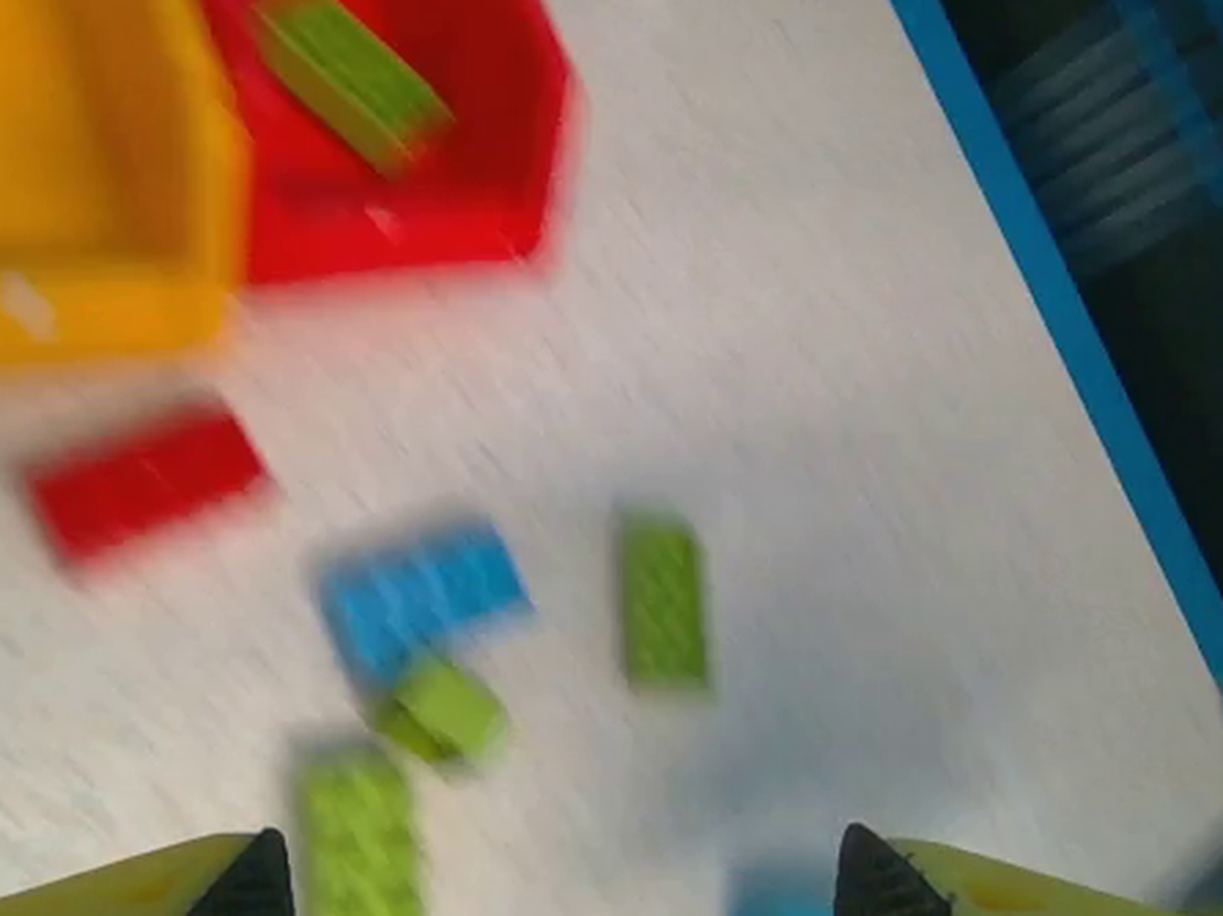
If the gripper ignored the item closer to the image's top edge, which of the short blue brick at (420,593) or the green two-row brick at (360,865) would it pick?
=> The green two-row brick
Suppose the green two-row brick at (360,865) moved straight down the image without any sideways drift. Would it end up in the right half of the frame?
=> No
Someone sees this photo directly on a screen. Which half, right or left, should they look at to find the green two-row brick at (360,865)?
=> Left
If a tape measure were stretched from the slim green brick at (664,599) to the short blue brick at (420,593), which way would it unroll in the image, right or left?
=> Left
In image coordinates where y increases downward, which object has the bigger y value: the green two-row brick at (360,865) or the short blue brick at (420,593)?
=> The green two-row brick
